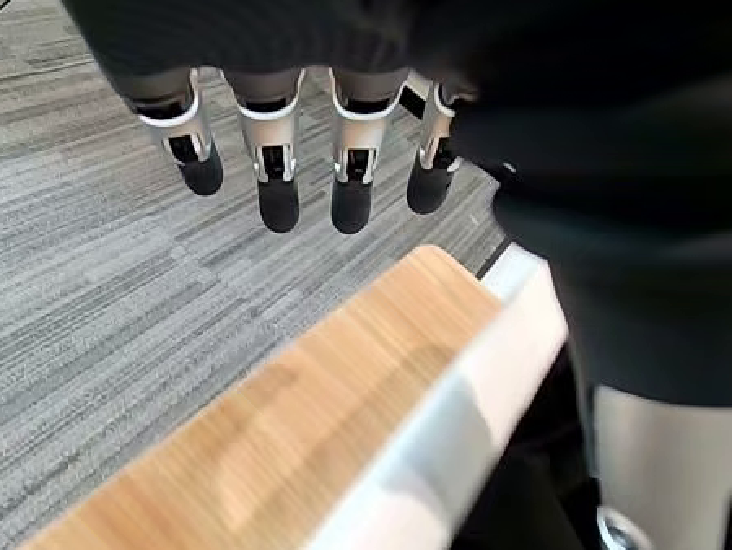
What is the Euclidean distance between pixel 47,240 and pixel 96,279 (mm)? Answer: About 93 millimeters
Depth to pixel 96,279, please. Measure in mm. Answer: About 712 millimeters
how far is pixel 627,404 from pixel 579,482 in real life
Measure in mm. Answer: About 116 millimeters
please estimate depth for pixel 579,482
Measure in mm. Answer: About 167 millimeters
